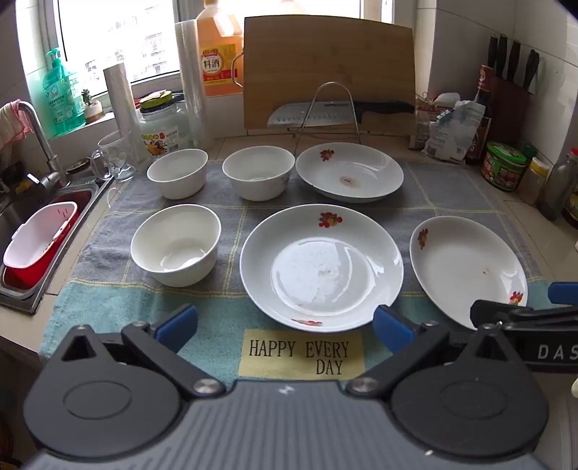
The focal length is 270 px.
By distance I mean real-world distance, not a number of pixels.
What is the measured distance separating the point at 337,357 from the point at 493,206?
0.423m

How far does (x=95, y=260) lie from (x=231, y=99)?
1.459 ft

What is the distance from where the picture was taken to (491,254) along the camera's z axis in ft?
1.007

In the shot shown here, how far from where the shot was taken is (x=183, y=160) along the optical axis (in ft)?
1.510

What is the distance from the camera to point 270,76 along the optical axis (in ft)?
1.505

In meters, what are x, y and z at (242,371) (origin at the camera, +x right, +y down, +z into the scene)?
(-0.042, 0.124, 0.237)

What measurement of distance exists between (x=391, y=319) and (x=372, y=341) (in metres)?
0.151

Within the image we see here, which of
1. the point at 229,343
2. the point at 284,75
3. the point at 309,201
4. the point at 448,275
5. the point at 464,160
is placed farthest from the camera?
the point at 464,160

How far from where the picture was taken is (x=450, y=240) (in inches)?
13.14

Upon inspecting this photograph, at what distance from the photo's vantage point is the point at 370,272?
308 millimetres

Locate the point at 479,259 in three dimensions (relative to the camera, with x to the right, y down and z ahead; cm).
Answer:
(27.6, 2.3, 31.3)

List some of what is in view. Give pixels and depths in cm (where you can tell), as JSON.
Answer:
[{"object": "cutting board", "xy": [329, 69], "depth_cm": 44.9}, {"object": "wire rack", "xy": [310, 106]}]

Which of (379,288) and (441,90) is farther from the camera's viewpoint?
(441,90)

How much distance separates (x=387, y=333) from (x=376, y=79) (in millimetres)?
517

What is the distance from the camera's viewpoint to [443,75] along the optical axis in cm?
47.4

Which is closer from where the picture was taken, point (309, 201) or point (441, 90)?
point (309, 201)

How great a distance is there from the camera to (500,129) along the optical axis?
445mm

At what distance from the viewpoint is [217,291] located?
0.302 meters
